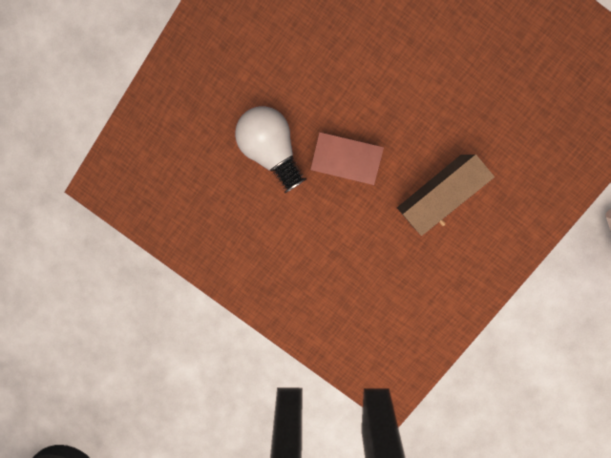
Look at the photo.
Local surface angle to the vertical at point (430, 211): 90°
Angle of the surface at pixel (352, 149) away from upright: 90°
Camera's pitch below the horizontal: 80°
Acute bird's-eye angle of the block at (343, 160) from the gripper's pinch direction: 13°
